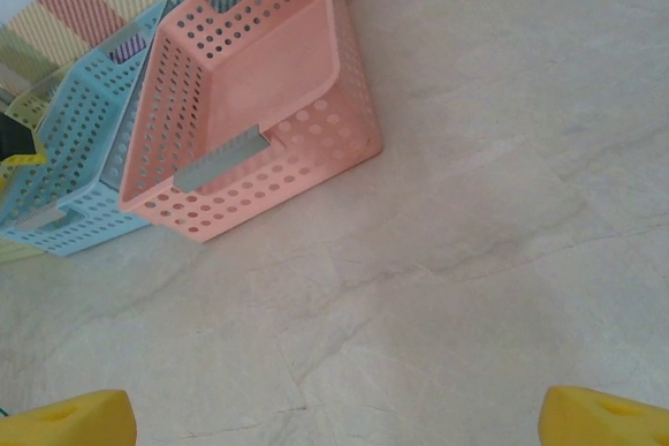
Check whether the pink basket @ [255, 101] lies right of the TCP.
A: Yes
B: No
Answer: B
